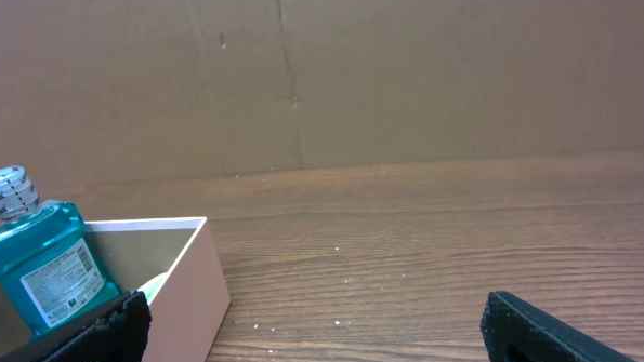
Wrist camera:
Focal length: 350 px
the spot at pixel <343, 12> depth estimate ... 52 cm
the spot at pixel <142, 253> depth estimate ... 33 cm
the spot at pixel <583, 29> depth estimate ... 51 cm
